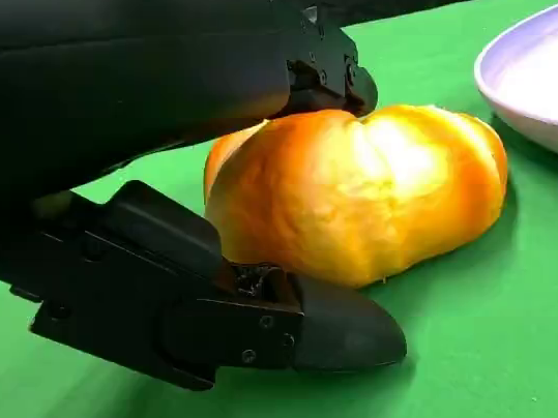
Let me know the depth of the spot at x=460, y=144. The depth is 11.7 cm.
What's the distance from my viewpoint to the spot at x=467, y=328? About 10.2 cm from the camera.
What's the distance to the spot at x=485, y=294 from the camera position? Its depth is about 10.9 cm.
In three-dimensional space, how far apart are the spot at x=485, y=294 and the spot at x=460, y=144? It's about 4.3 cm.
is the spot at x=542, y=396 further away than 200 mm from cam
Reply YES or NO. NO
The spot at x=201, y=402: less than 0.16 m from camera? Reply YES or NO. YES
